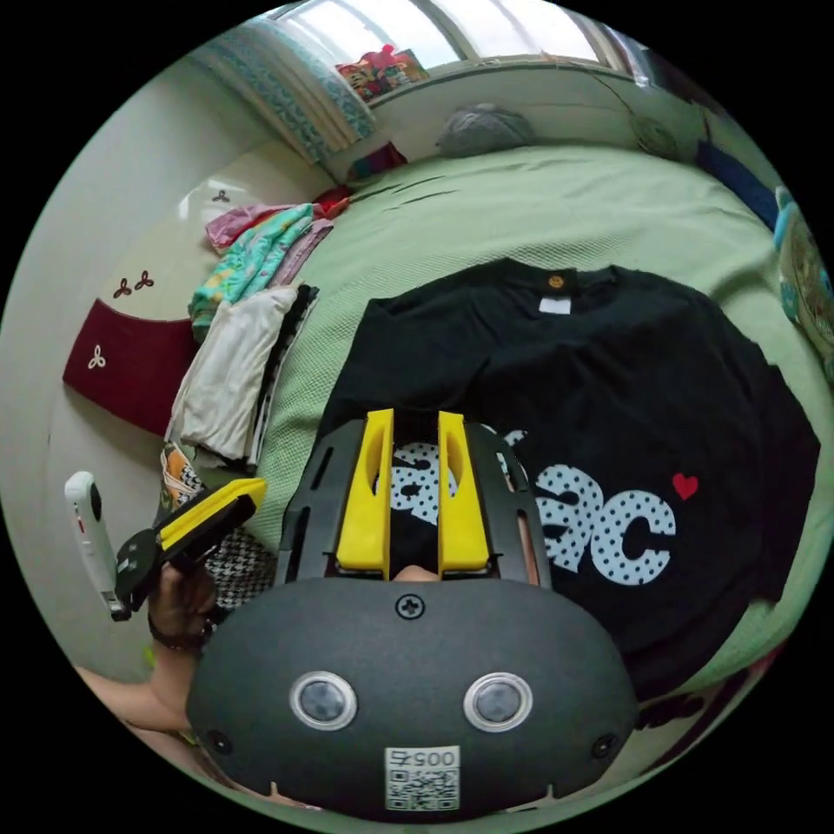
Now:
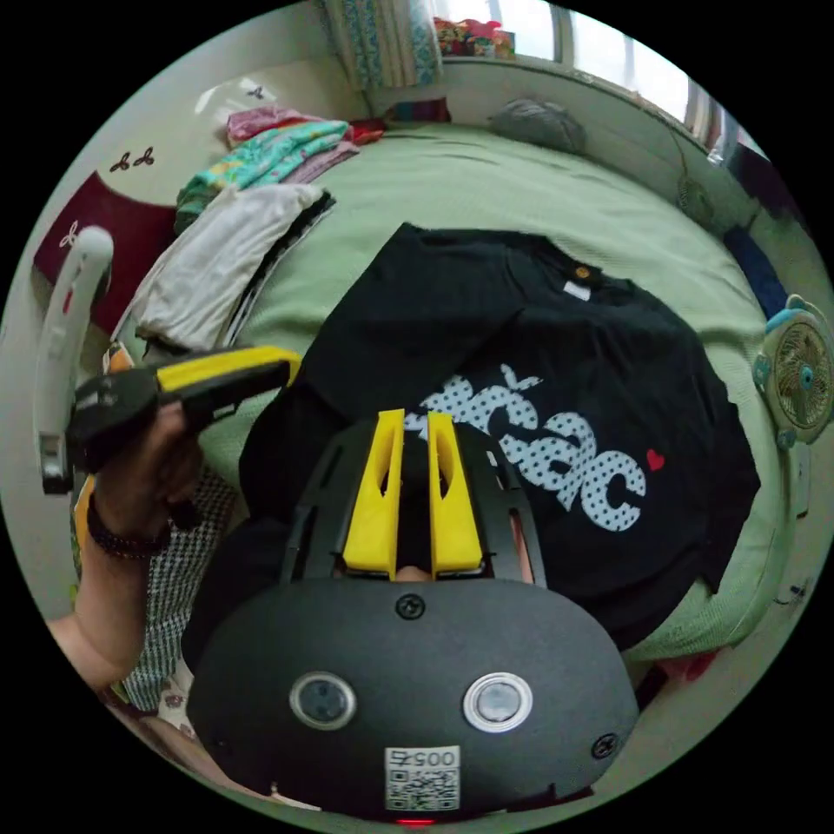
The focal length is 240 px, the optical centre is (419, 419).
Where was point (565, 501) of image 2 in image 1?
[568, 564]
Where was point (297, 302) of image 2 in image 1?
[300, 401]
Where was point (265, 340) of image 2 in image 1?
[283, 439]
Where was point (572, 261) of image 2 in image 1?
[542, 272]
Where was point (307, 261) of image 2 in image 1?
[303, 357]
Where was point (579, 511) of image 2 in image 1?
[590, 569]
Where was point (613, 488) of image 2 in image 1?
[632, 536]
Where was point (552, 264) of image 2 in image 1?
[521, 286]
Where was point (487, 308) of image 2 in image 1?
[455, 369]
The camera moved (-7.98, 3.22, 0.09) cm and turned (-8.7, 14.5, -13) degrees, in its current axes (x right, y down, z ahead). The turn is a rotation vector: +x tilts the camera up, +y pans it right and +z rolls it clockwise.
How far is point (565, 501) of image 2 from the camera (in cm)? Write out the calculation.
In image 1: (568, 564)
Lens distortion: too large to triangulate
Estimated depth ≈ 18.2 cm
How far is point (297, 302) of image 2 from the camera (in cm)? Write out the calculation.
In image 1: (300, 401)
Lens distortion: too large to triangulate
Estimated depth ≈ 27.0 cm
